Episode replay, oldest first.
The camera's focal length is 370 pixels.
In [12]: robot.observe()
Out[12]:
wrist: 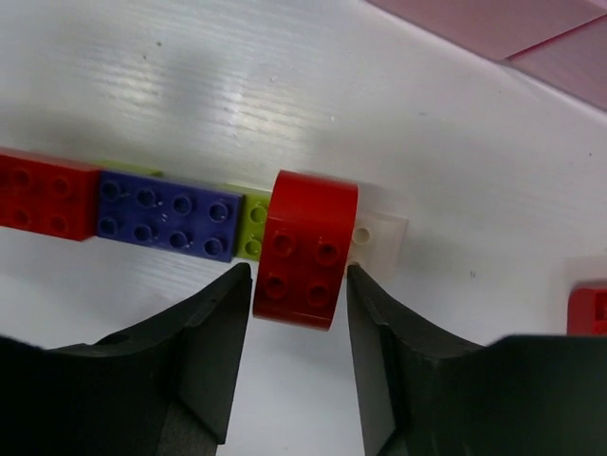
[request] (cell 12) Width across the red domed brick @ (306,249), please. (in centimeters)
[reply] Something like 3.0 cm.
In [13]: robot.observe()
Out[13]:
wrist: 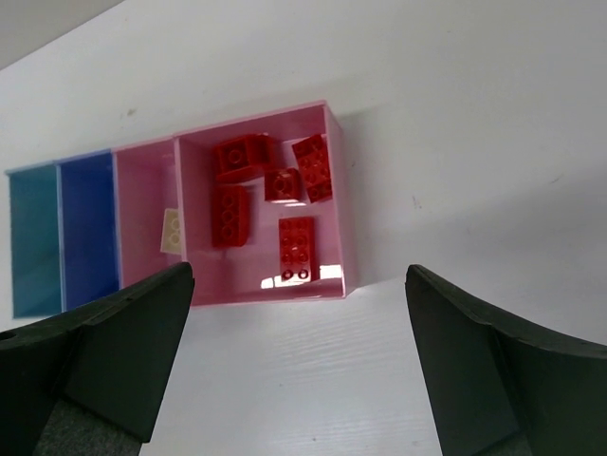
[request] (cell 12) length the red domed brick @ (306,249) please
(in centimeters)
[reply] It's 5.7 cm long.
